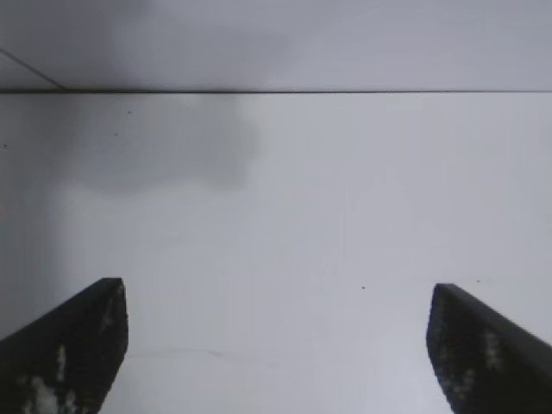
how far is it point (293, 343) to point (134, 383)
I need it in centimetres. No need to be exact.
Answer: 10 cm
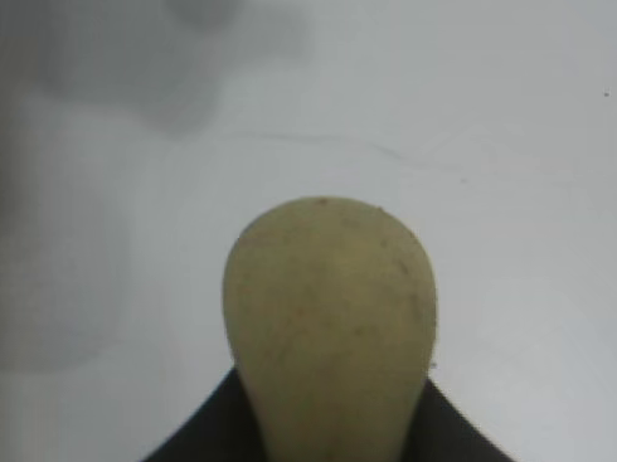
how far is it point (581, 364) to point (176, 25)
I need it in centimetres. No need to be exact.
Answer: 24 cm
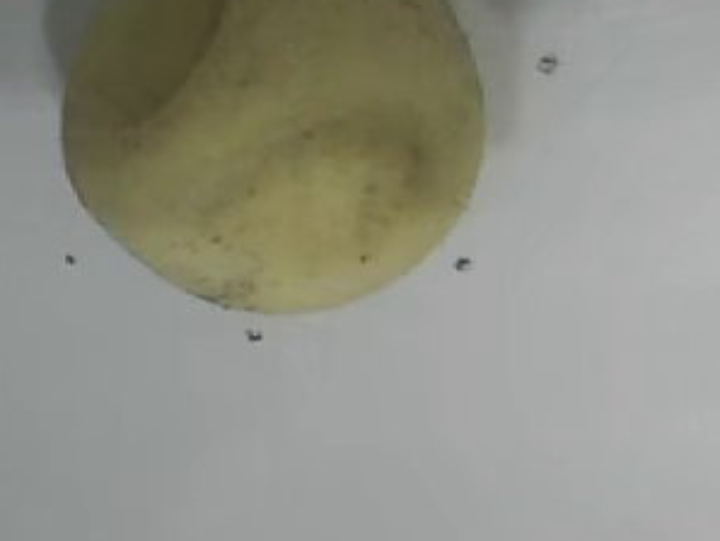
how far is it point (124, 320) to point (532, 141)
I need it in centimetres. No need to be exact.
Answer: 7 cm
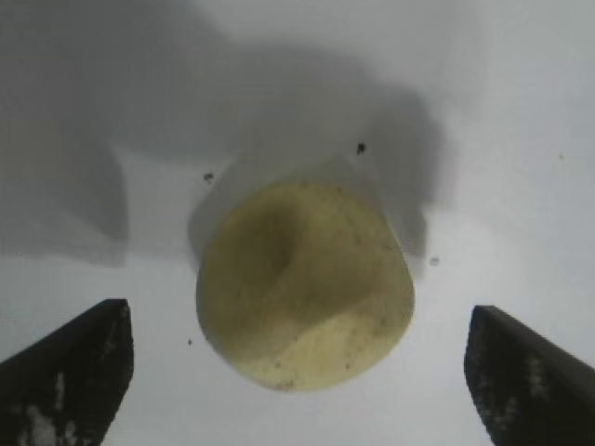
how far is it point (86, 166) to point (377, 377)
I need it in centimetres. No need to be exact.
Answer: 11 cm
